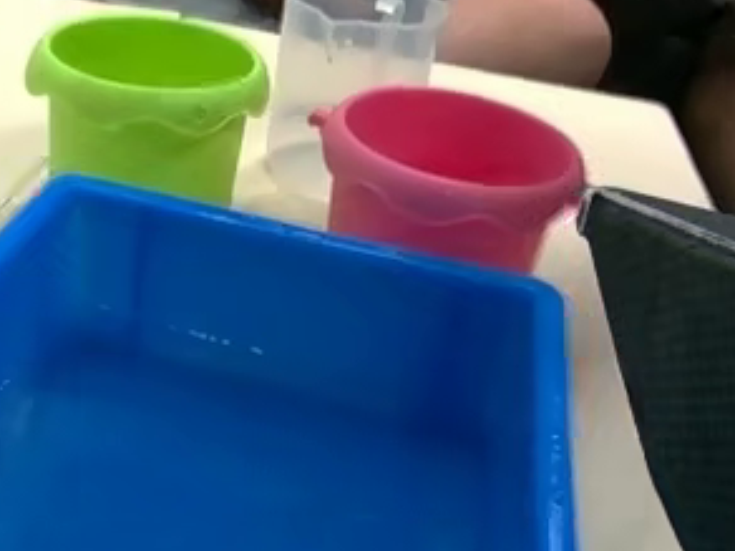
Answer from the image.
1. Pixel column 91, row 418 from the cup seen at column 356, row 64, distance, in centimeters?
26.2 centimeters.
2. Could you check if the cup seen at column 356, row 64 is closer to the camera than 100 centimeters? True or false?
True.
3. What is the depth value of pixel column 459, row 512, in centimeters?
36.0 centimeters.
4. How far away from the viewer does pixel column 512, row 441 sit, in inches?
13.2 inches.
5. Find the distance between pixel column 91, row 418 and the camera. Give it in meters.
0.362 meters.
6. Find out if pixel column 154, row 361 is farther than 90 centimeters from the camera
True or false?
False.
